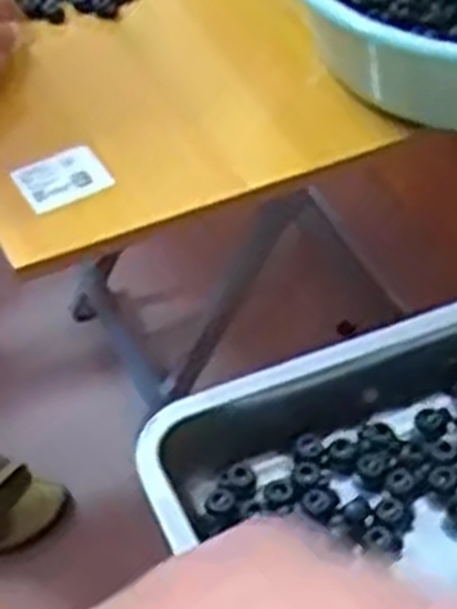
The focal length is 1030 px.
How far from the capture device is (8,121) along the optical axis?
895 mm

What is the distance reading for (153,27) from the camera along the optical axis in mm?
919

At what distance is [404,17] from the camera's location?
81.9cm

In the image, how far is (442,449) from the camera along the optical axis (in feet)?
1.853

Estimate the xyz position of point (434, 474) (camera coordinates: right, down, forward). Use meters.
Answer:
(0.113, 0.093, 0.558)

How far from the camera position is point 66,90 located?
903mm

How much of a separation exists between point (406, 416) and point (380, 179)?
47.9 cm

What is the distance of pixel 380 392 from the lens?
1.974ft

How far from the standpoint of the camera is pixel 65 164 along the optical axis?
0.757m

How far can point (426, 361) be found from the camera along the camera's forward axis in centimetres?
60.3

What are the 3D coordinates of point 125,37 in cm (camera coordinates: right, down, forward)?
(-8.5, -21.8, 90.9)

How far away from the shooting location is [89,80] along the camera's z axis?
0.907 metres

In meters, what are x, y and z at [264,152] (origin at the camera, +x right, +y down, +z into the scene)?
(0.029, -0.117, 0.843)
